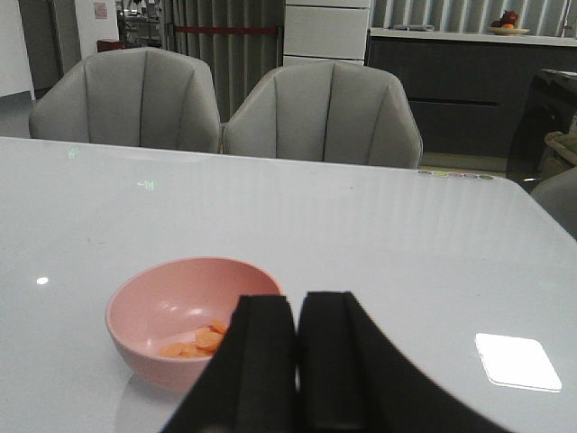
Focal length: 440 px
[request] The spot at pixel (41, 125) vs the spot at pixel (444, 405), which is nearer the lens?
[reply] spot at pixel (444, 405)
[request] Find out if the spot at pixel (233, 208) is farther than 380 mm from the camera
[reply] Yes.
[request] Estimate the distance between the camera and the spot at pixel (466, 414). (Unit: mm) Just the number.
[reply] 69
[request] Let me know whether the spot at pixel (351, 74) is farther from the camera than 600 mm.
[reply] Yes.
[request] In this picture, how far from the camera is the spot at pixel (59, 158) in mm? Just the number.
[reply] 844
